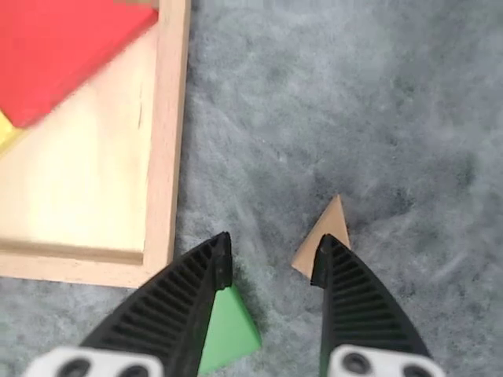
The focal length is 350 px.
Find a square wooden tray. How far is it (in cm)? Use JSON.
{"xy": [89, 177], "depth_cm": 14.4}
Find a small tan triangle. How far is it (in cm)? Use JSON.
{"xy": [331, 223], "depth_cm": 14.1}
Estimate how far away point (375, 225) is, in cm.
14.9
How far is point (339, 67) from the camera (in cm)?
14.3
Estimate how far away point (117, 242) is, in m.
0.147
